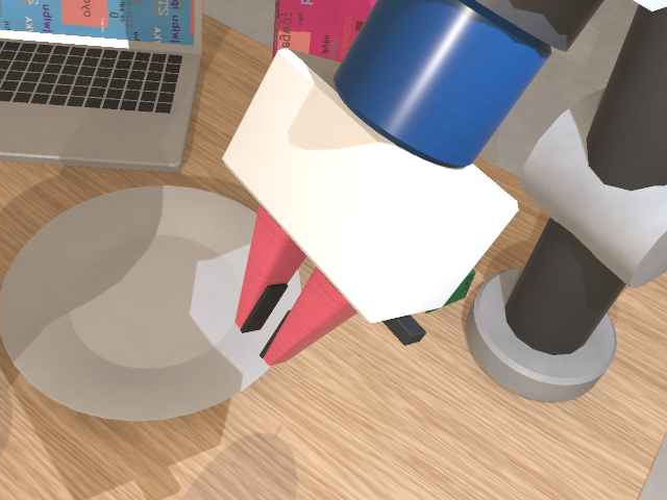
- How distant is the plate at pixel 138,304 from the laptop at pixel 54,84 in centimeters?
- 32.3 cm
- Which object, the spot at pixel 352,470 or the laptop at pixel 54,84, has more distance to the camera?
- the laptop at pixel 54,84
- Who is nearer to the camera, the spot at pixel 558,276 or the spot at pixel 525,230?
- the spot at pixel 558,276
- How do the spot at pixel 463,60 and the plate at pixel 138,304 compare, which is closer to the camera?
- the spot at pixel 463,60
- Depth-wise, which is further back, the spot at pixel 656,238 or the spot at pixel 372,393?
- the spot at pixel 372,393
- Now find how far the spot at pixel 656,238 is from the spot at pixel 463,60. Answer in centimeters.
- 24.7 cm
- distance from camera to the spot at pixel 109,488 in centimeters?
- 48.7 cm
